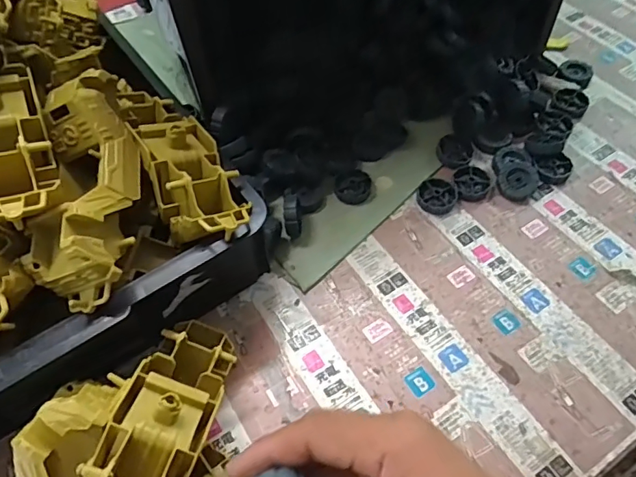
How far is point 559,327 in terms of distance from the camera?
422 millimetres

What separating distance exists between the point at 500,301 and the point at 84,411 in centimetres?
33.5

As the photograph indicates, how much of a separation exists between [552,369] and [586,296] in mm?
79

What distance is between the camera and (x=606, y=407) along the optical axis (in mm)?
384

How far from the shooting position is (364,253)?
0.48m

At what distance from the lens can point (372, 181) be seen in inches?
20.52

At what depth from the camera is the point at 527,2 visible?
0.54m

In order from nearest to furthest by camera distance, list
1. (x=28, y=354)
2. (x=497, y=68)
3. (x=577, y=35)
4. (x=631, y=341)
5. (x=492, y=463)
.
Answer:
(x=28, y=354) → (x=492, y=463) → (x=631, y=341) → (x=497, y=68) → (x=577, y=35)

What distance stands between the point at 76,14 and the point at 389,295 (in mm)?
389

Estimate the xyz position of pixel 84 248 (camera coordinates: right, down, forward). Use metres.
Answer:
(-0.143, 0.006, 0.308)

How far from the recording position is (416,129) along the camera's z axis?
561 millimetres

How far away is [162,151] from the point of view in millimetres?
380

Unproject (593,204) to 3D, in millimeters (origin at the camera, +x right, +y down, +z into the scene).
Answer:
(269, -33, 486)

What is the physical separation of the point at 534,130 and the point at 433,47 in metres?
0.14

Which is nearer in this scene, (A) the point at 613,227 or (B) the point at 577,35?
(A) the point at 613,227

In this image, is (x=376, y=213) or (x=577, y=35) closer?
(x=376, y=213)

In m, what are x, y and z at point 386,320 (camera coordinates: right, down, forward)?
(0.060, 0.072, 0.435)

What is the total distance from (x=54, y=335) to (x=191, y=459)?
0.12 m

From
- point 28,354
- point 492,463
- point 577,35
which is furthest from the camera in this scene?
point 577,35

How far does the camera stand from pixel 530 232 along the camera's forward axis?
0.48 meters

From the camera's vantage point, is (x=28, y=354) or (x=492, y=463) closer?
(x=28, y=354)

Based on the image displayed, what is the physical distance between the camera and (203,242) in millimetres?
363

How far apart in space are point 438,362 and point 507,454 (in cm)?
8.2
